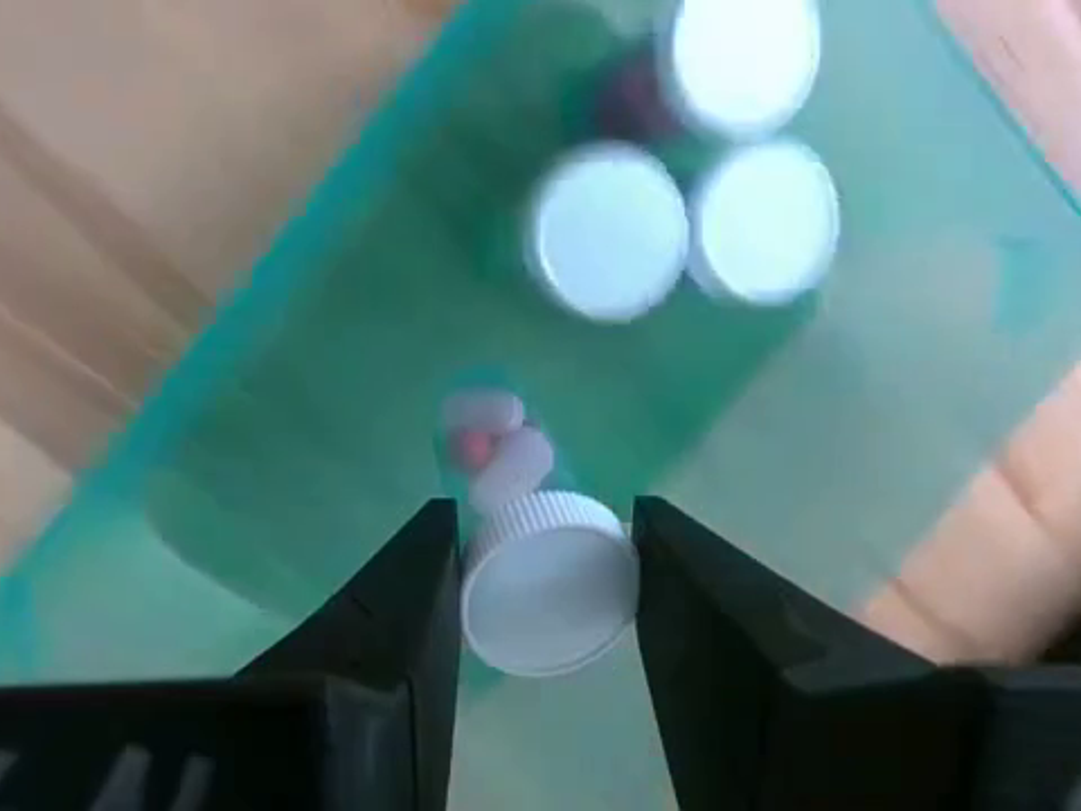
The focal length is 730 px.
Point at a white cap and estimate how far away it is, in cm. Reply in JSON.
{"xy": [550, 562], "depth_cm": 9.3}
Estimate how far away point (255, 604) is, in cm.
18.5
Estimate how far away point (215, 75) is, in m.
0.157
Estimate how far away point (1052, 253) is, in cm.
20.7
